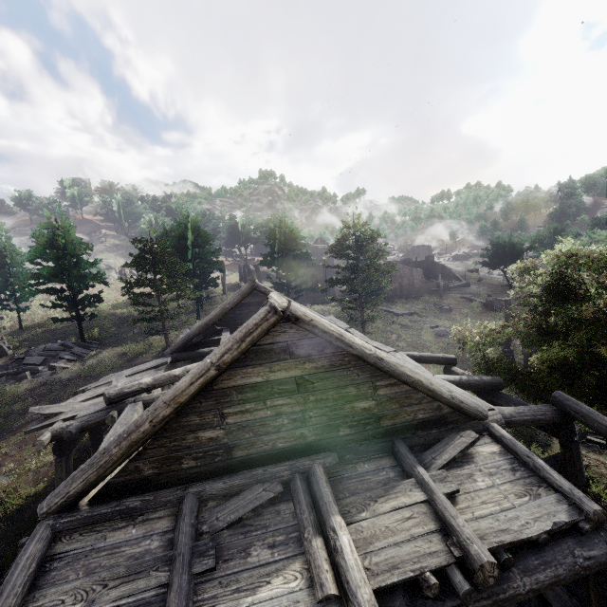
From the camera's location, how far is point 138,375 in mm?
11953

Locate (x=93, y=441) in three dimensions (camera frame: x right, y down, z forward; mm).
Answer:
(-7765, 5101, 11219)

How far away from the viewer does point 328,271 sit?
144ft

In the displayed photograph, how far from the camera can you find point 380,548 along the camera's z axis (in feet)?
14.8

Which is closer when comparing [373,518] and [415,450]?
[373,518]

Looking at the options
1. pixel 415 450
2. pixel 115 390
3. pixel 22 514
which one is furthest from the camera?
pixel 22 514

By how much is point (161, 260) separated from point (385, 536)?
22.4 metres

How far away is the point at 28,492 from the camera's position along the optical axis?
1198 cm

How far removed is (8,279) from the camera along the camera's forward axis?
93.4 ft

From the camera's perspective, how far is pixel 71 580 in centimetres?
423

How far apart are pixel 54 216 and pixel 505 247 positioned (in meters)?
57.8

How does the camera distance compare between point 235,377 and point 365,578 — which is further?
point 235,377

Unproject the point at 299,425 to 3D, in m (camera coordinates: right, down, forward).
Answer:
(-0.08, 2.37, 5.89)

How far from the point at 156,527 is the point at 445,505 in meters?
4.67

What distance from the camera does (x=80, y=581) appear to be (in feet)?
13.8

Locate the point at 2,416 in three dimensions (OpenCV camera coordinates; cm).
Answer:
(-1718, 647, 1731)

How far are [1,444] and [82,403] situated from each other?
9125 mm

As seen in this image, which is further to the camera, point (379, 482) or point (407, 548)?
point (379, 482)

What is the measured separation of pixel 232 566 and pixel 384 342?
78.0ft

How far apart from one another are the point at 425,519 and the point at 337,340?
3.19 m

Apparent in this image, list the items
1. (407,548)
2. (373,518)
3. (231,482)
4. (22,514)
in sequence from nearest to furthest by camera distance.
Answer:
1. (407,548)
2. (373,518)
3. (231,482)
4. (22,514)

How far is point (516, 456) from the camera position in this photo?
5.99 metres

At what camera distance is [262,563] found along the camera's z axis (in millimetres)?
4352
